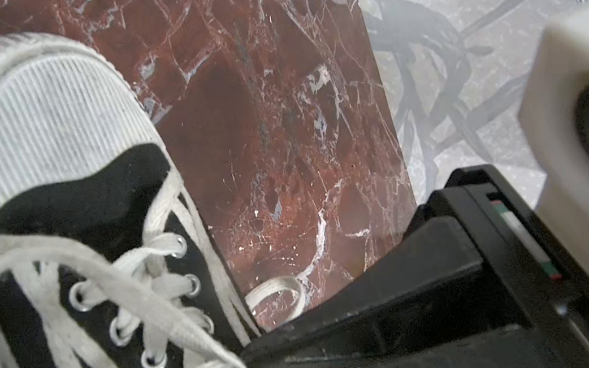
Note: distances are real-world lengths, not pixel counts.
The Euclidean distance from pixel column 111, row 252 to pixel column 421, row 56 measures 564 millimetres.
The camera is separated from the shoe located at column 52, row 128 by 113 millimetres.
Between the shoe located at column 52, row 128 and pixel column 31, row 233, the distance is 32 millimetres.
Between pixel column 501, row 129 and pixel column 250, row 144, the distance is 444 millimetres.
In this image, the depth of pixel column 349, row 250 is roughly 362 millimetres.
